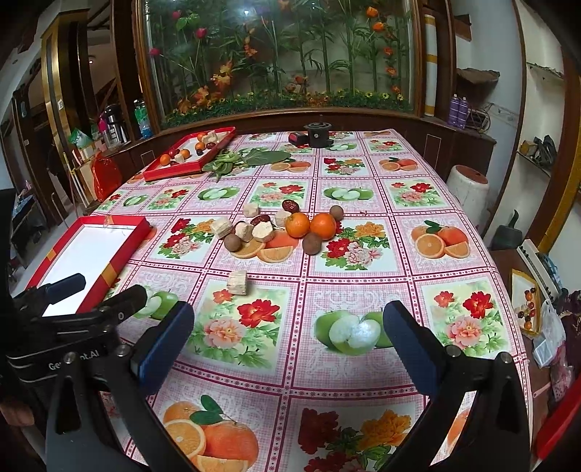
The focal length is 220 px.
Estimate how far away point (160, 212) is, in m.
0.33
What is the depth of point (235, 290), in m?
0.19
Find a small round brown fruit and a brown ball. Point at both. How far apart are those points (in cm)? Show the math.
Small round brown fruit: at (336, 210), depth ≈ 26.5 cm
Brown ball: at (311, 241), depth ≈ 22.8 cm
Difference in the image plane ≈ 5.0 cm
Depth difference = 26.5 − 22.8 = 3.7 cm
Straight-line distance = √(difference in the image plane² + depth difference²) = √(5.0² + 3.7²) = 6.2 cm
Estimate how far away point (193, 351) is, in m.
0.16
